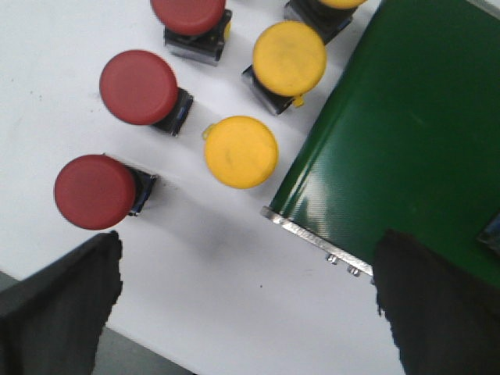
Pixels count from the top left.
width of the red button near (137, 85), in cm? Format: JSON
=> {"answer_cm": 3.8}
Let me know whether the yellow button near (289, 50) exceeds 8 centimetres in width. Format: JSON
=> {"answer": false}
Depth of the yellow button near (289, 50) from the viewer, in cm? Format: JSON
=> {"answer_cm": 19.5}
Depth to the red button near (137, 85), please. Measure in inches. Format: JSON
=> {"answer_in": 7.6}
